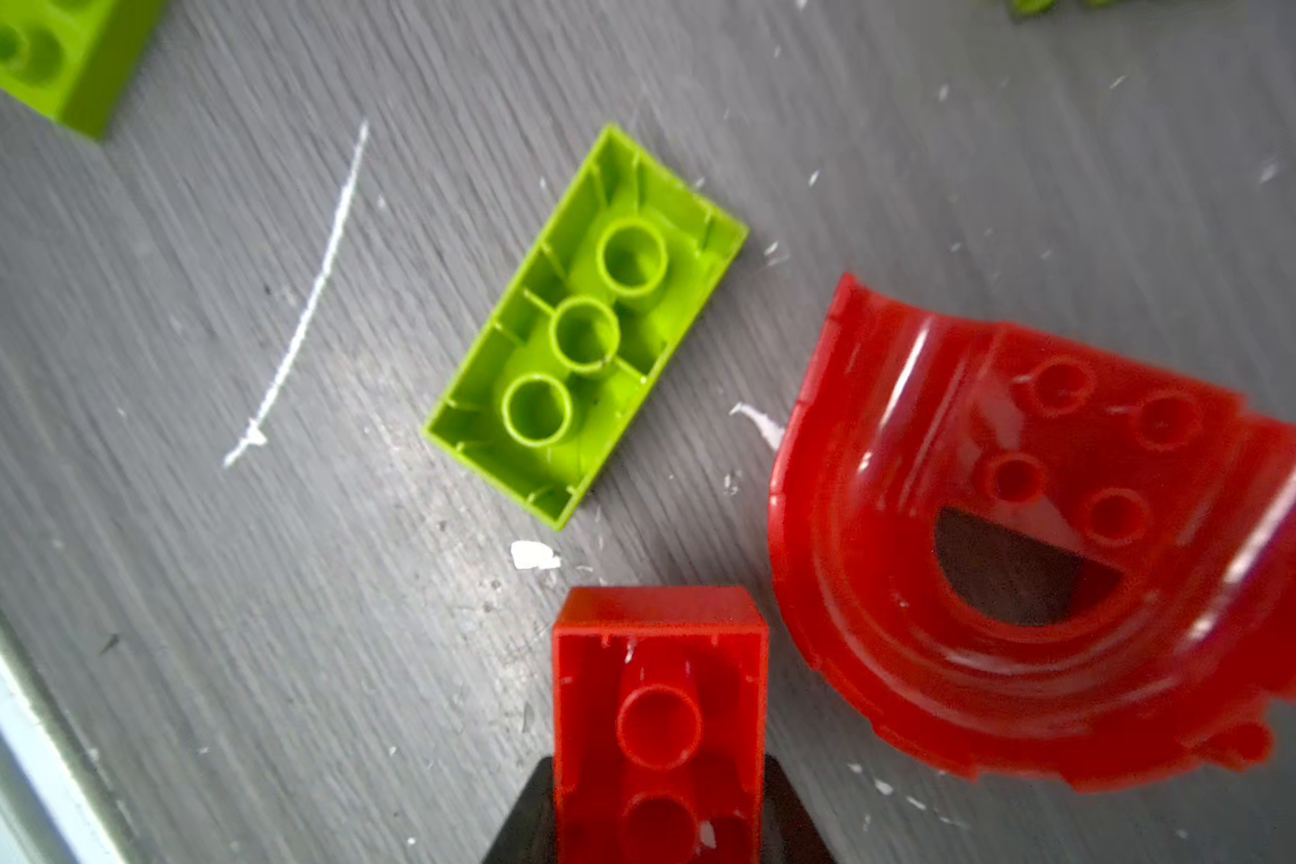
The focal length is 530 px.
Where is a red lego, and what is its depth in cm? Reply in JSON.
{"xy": [657, 654], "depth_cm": 7.7}
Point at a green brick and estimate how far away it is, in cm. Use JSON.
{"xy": [631, 254], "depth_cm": 10.6}
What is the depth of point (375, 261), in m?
0.12
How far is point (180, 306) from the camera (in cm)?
11.9
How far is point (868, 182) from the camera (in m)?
0.12
